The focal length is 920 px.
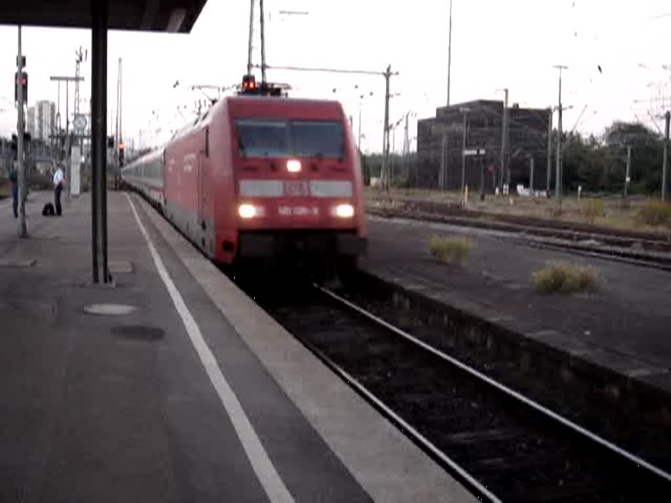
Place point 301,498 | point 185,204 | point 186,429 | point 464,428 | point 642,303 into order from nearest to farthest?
point 301,498
point 186,429
point 464,428
point 642,303
point 185,204

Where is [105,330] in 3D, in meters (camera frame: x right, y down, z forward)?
(-2.32, 0.80, 9.23)

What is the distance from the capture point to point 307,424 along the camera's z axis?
6.13 m

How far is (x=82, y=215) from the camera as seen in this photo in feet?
100

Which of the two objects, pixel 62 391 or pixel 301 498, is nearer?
pixel 301 498

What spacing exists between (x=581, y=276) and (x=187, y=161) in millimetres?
8608

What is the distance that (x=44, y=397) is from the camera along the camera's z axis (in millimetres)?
6535

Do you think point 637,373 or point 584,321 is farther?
point 584,321

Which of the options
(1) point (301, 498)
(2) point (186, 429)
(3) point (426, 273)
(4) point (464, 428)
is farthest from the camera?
(3) point (426, 273)

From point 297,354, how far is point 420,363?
192 cm

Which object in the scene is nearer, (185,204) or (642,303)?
(642,303)

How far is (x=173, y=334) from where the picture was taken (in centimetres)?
914

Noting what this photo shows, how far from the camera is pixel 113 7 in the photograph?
46.0ft

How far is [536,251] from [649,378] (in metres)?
12.8

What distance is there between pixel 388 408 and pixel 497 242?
15.1 meters

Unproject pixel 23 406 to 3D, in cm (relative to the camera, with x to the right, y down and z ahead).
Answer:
(-214, 106, 627)

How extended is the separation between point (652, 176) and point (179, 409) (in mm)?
75713

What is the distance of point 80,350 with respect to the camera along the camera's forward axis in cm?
822

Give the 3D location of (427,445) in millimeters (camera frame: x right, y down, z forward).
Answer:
(646, 1360, 6426)

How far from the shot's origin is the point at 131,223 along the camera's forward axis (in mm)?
27000

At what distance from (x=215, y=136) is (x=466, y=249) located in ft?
18.8

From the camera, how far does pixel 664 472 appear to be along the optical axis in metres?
5.95

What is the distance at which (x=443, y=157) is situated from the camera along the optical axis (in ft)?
248
